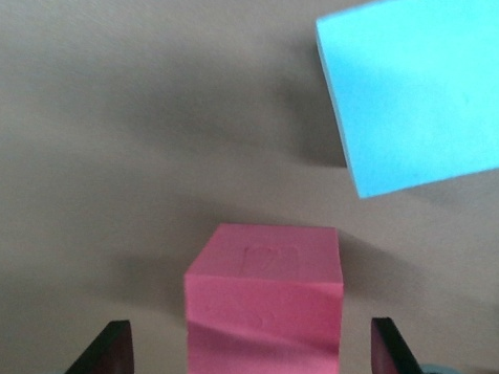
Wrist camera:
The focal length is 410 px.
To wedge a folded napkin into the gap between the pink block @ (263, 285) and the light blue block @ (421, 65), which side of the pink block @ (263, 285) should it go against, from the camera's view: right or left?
Right.
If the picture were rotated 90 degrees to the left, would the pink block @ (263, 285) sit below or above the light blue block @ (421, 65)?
Below.
